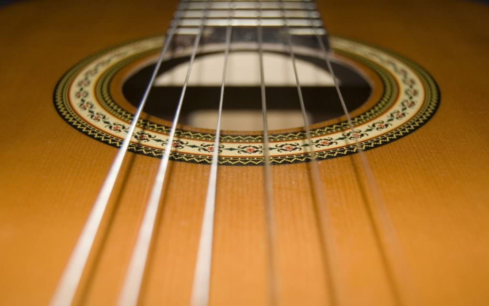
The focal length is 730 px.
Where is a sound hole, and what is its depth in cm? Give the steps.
Position in the image: (248, 90)
Opposite edges: (122, 90), (371, 90)
Size in pixels = 371 − 122 = 249 px
Real size ≈ 8.6 cm
Depth = focal length × real size ÷ size in pixels = 730 × 8.6 ÷ 249 = 25.2 cm
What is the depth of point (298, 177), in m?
0.19
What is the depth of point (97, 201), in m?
0.18
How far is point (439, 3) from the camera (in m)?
0.32
